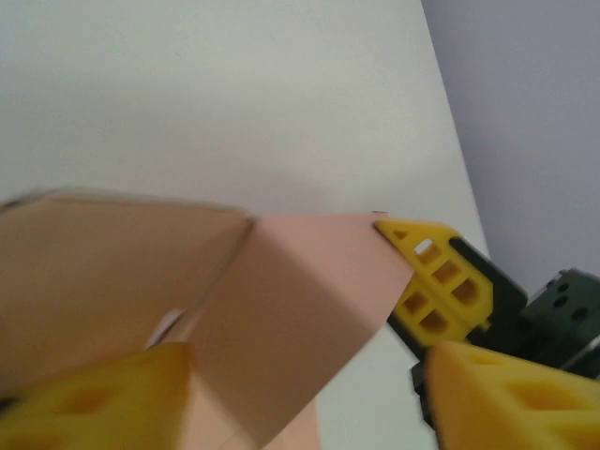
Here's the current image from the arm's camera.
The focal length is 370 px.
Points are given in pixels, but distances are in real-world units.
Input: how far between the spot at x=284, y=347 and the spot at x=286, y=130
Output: 242 mm
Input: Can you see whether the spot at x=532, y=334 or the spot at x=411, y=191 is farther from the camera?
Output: The spot at x=411, y=191
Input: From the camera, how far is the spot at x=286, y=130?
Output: 302 mm
